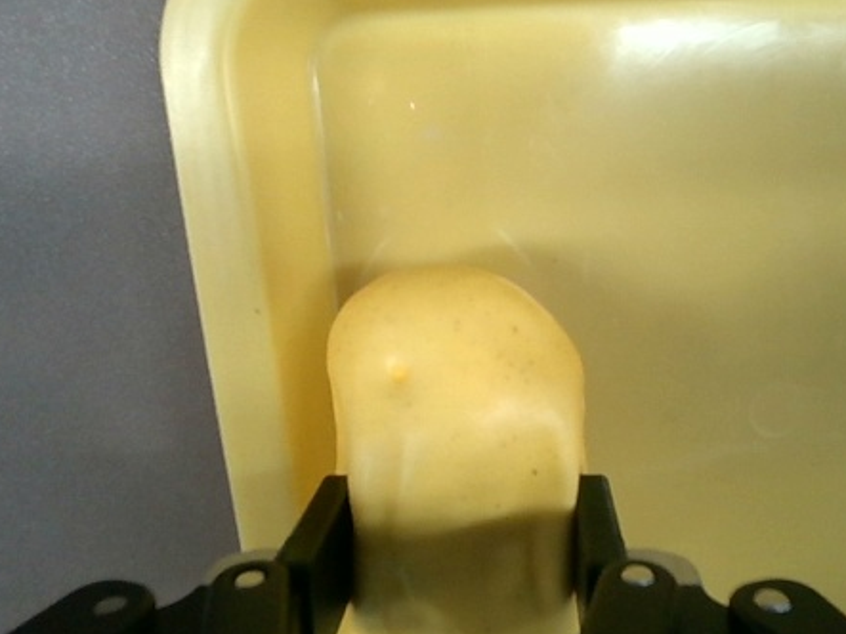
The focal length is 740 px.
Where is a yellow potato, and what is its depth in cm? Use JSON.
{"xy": [457, 375], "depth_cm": 13.8}
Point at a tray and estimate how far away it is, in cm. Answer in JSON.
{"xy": [770, 107], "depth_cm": 18.6}
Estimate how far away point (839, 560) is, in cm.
21.3
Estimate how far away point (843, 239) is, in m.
0.19
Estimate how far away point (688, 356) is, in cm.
19.8
